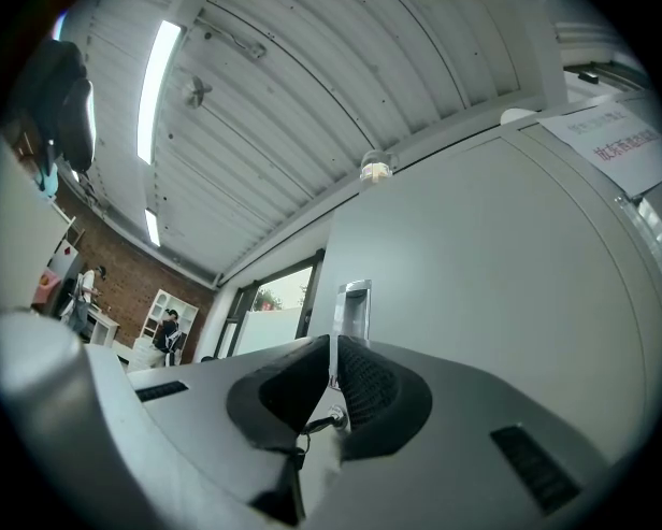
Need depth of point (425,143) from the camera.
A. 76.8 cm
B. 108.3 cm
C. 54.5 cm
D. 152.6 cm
A.
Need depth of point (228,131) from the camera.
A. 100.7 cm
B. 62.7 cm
A.
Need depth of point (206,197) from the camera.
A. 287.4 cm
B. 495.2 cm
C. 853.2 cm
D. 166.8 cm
D.
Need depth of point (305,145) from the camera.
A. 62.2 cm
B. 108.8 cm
B.
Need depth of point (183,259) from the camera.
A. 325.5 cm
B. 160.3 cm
A.
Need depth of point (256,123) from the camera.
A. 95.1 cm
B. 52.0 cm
A.
